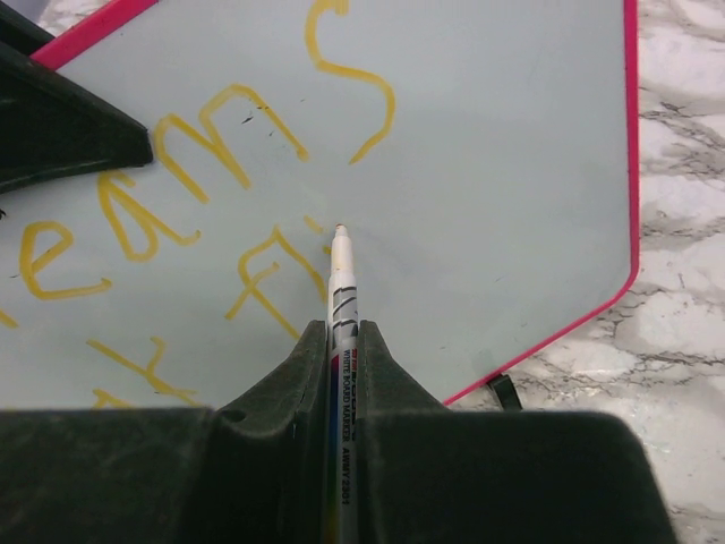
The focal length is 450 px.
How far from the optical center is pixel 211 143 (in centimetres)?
15.1

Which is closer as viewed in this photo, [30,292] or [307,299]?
[30,292]

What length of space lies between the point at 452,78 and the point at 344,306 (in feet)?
0.315

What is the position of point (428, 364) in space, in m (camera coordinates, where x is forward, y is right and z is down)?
(0.269, 0.038, 0.054)

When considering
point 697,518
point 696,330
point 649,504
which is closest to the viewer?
point 649,504

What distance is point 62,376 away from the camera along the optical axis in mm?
186

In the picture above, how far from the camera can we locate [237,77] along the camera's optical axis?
142 mm

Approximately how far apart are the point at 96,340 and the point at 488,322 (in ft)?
0.663

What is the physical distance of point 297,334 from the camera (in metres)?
0.217

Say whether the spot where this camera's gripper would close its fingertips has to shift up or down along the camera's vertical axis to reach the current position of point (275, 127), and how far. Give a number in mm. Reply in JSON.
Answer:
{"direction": "up", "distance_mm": 71}

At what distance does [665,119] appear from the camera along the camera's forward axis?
34.9 centimetres

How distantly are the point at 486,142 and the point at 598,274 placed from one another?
0.459 ft

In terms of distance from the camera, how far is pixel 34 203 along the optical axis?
14.3cm

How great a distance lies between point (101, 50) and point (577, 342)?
0.321 meters

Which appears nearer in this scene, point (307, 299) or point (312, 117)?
point (312, 117)

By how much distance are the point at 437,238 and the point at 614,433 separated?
0.180 meters

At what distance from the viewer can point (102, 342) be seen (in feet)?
0.598

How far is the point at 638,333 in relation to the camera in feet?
1.029

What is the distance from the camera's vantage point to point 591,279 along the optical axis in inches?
10.85

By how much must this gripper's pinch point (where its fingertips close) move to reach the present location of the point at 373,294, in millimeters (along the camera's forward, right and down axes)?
(69, 10, -10)

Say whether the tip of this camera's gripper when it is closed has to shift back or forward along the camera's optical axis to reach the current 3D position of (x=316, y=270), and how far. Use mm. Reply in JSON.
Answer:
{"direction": "forward", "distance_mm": 49}

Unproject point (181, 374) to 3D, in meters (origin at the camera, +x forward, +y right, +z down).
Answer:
(0.207, -0.086, 0.047)

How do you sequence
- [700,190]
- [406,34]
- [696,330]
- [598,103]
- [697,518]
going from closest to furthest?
[406,34]
[598,103]
[697,518]
[696,330]
[700,190]

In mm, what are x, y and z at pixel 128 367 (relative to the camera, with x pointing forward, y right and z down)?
(195, -105, 41)

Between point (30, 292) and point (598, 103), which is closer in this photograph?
point (30, 292)

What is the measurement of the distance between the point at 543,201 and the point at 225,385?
183mm

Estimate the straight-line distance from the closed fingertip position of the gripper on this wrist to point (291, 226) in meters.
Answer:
0.056
